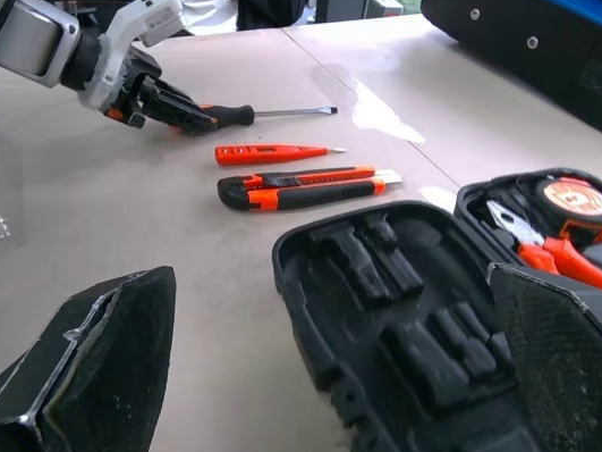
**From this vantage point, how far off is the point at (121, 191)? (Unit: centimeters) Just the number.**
36.3

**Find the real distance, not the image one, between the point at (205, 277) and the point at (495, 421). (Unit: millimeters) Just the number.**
191

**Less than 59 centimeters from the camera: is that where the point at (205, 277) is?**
yep

